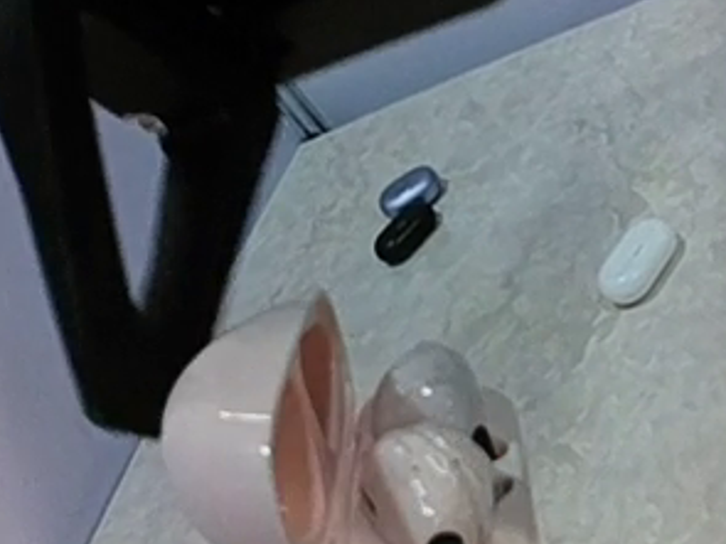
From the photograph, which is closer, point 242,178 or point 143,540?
point 242,178

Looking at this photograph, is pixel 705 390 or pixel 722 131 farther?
pixel 722 131

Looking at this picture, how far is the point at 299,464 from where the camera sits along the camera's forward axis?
0.084 m

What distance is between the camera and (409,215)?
2.532 ft

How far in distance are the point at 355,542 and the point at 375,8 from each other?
98mm

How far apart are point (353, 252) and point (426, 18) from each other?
0.676 m

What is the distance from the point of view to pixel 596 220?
24.34 inches

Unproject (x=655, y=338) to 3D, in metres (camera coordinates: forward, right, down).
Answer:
(0.502, 0.182, 0.043)

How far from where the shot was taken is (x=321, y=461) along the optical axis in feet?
0.287

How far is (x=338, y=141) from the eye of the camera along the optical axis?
3.448ft

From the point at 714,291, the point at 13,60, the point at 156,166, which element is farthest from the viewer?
the point at 156,166

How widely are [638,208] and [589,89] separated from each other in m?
0.200

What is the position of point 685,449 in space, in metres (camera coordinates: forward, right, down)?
(0.432, 0.175, 0.100)

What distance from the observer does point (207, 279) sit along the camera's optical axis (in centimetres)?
13.2

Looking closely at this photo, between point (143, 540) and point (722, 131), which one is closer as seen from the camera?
point (722, 131)

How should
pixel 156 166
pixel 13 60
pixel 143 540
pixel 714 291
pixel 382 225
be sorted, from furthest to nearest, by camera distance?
pixel 156 166 > pixel 382 225 > pixel 143 540 > pixel 714 291 > pixel 13 60

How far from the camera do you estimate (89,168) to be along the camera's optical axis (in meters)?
0.112

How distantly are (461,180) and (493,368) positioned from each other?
0.256 m

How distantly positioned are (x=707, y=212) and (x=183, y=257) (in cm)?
49.3

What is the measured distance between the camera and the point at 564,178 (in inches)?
26.86

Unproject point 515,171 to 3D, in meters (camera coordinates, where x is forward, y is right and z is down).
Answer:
(0.738, 0.136, -0.090)

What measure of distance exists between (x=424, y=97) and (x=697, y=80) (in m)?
0.389

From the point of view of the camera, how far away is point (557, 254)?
0.622 meters
